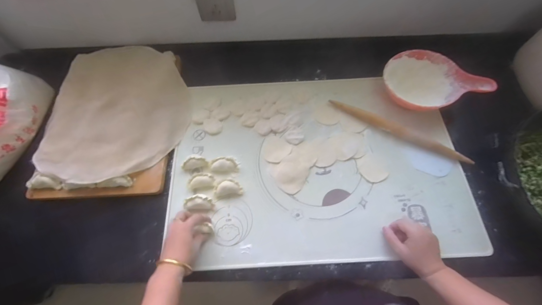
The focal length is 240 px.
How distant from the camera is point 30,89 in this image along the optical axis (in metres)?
0.564

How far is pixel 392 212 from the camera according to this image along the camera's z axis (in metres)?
0.498

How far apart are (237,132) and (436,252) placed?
0.464m

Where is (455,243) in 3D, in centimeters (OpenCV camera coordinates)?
(35.4, 17.4, 46.1)

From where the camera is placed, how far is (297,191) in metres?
0.518

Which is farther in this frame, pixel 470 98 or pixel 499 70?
pixel 470 98

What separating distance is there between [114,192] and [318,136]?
1.536 ft

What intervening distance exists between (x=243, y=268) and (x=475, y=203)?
48.8 centimetres

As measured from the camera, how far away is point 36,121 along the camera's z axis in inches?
22.10

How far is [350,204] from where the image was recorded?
0.508 metres

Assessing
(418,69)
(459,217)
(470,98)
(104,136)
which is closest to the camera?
(459,217)

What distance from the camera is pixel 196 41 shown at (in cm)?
68.2

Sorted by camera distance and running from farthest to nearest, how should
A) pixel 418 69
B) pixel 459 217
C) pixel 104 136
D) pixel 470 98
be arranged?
pixel 470 98 > pixel 418 69 > pixel 104 136 > pixel 459 217

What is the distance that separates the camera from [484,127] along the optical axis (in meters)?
0.681

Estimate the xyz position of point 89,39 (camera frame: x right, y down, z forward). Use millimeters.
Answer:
(-481, -298, 635)

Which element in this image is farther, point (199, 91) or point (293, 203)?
point (199, 91)

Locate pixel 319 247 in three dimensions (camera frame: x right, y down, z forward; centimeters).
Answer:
(9.5, 18.8, 47.5)

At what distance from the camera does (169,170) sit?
0.552 meters

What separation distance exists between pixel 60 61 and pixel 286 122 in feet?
2.089

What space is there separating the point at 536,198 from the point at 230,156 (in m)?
0.616

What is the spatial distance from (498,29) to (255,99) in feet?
2.105

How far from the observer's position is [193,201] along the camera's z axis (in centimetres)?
49.4

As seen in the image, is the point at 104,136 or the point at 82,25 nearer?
the point at 104,136
